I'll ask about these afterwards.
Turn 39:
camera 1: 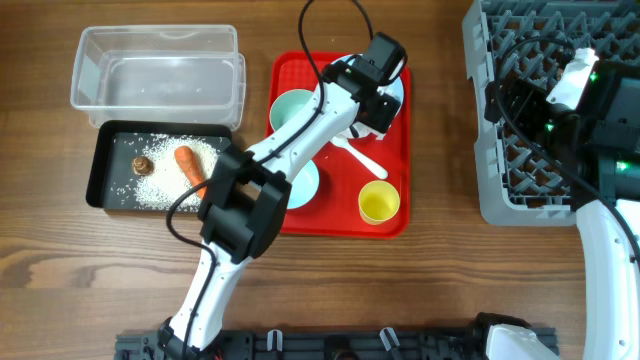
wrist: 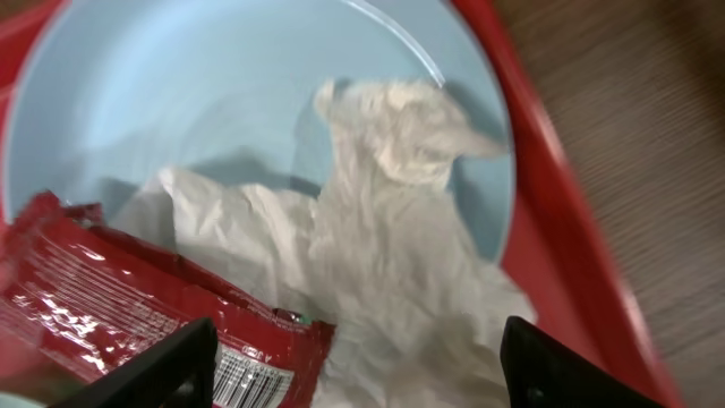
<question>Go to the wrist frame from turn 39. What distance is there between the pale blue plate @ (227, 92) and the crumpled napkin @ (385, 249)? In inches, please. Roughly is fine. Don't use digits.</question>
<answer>Four inches</answer>
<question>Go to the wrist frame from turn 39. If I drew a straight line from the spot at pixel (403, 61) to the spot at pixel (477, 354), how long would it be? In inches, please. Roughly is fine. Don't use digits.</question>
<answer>Four inches</answer>
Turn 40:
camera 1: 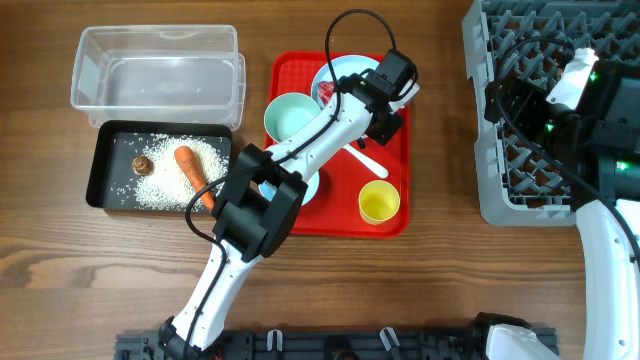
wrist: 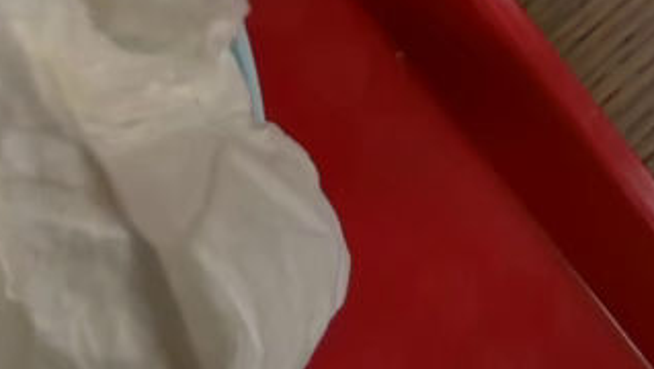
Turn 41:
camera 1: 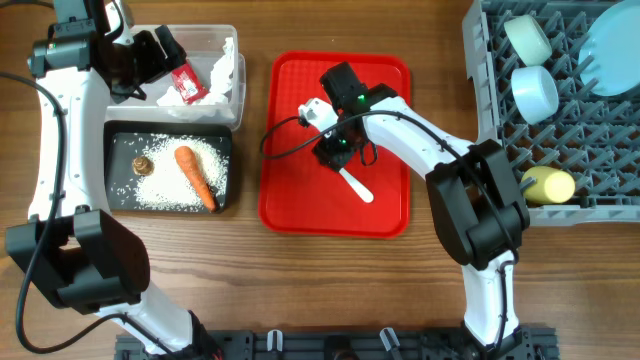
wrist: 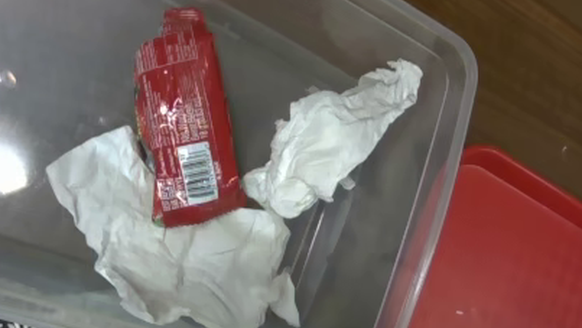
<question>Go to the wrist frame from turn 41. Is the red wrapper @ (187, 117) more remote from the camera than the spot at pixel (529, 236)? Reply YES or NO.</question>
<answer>NO</answer>
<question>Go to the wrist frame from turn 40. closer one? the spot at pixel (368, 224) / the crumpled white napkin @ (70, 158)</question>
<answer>The crumpled white napkin @ (70, 158)</answer>
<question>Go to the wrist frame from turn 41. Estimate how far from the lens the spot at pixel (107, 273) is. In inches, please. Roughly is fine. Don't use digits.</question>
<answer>Nine inches</answer>
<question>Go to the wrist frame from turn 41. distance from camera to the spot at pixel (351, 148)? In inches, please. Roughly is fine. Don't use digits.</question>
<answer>Eleven inches</answer>
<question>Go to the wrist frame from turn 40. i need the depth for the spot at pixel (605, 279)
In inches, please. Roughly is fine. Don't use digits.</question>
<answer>Five inches</answer>
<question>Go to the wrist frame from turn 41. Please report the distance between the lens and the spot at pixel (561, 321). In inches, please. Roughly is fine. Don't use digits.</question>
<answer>Sixteen inches</answer>
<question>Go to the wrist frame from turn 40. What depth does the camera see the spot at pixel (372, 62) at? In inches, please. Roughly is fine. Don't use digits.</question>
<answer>Five inches</answer>
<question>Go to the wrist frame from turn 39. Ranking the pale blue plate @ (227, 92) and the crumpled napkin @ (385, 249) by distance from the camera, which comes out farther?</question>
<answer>The pale blue plate</answer>
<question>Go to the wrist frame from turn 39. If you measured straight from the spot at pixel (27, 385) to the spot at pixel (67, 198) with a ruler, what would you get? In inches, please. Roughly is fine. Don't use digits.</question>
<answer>Three inches</answer>
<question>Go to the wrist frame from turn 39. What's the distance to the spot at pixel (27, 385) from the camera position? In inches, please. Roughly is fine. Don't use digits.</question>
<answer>Four inches</answer>
